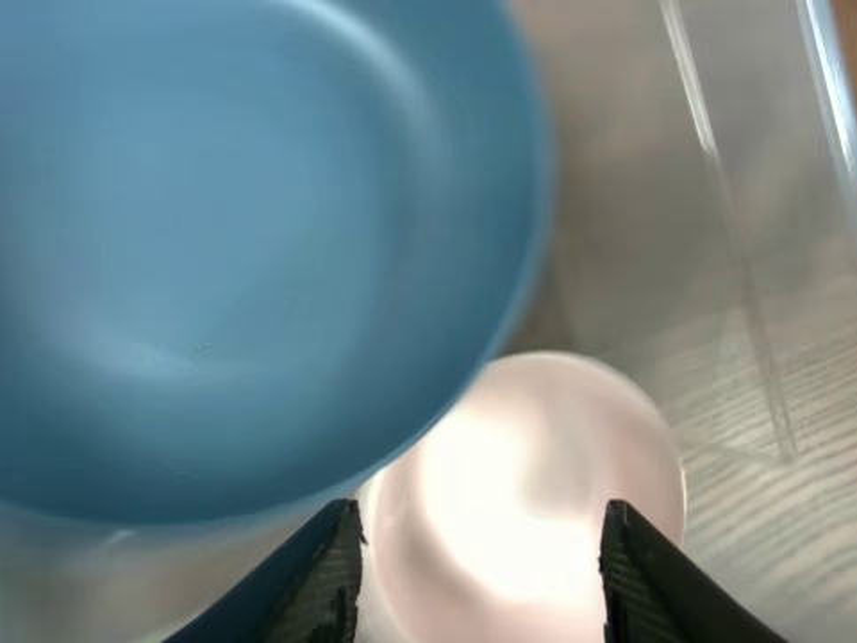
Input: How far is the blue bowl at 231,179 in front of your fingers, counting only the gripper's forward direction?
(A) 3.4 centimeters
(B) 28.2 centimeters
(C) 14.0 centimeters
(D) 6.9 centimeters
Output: C
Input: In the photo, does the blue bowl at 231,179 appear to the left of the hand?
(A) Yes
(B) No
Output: A
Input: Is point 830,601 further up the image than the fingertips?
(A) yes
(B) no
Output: B
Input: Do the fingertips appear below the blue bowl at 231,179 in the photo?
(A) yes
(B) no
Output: A
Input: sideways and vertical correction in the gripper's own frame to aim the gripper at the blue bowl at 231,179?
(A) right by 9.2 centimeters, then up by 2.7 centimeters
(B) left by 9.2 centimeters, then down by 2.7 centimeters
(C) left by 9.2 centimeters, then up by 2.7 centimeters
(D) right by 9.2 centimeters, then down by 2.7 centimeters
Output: C
